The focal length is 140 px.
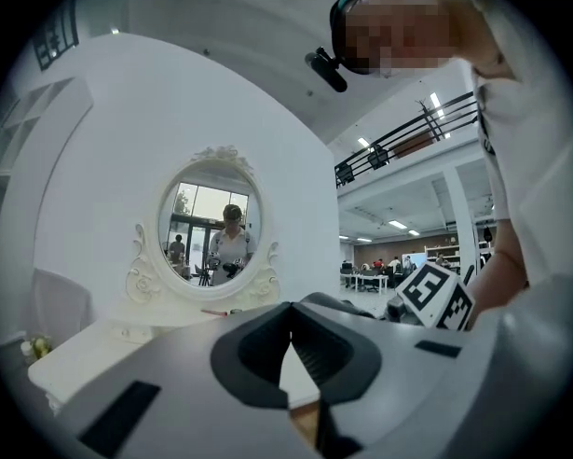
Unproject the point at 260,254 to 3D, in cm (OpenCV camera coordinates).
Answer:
(-12.1, 11.5, 63.9)

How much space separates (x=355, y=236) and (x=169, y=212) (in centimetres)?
468.8

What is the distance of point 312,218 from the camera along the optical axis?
0.849 meters

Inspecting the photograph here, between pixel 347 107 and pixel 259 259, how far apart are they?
3902mm

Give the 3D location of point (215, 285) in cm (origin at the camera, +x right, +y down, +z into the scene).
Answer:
(-29.9, 23.4, 53.5)

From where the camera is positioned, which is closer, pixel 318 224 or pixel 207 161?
pixel 207 161

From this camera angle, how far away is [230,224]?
24.51 inches

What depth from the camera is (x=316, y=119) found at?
3092 mm

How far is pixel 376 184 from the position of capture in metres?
2.103

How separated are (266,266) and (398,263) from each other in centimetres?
504.4

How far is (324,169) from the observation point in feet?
3.311

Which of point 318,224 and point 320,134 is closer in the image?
point 318,224

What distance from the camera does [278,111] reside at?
843 mm

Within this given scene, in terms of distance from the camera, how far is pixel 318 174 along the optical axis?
94.8 centimetres

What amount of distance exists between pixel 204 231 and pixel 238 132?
1.791 feet

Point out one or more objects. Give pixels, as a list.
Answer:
- oval mirror (212, 227)

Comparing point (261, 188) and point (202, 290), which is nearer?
point (202, 290)

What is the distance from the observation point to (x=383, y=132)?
2974 millimetres
